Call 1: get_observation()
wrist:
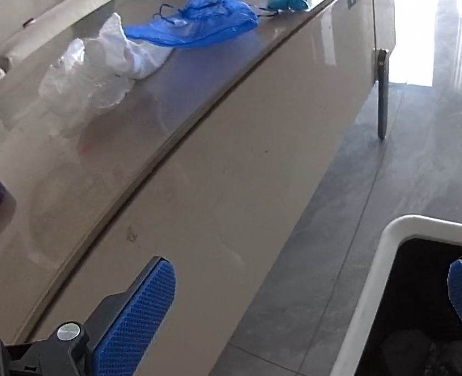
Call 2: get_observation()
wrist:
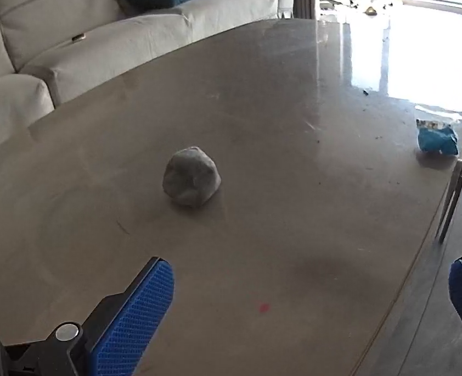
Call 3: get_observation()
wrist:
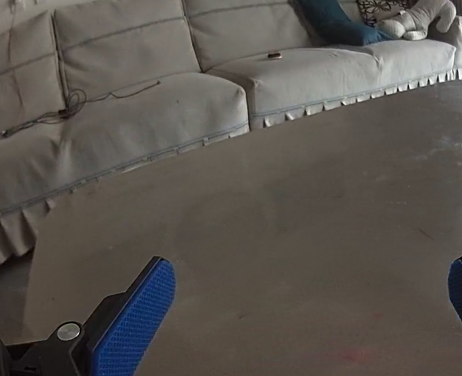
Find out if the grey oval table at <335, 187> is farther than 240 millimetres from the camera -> yes
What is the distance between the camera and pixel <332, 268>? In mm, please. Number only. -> 337
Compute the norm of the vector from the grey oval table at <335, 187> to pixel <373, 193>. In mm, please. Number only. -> 57
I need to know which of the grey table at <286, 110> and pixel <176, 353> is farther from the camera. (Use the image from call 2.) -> grey table at <286, 110>
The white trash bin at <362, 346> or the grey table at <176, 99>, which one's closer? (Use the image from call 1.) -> white trash bin
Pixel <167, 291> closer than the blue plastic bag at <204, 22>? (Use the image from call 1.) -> yes
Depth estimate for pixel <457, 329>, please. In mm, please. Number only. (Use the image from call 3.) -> 229
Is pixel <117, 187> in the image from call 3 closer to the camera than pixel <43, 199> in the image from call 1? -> no
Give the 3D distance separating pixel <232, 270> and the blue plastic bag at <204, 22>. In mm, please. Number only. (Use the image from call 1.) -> 259
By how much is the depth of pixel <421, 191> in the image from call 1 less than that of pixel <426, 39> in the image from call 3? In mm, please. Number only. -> 1081
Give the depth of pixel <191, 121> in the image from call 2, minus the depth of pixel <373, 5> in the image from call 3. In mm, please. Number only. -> -1462
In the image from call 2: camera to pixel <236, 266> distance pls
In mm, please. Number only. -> 249
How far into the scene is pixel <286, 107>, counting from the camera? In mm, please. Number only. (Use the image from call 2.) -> 435
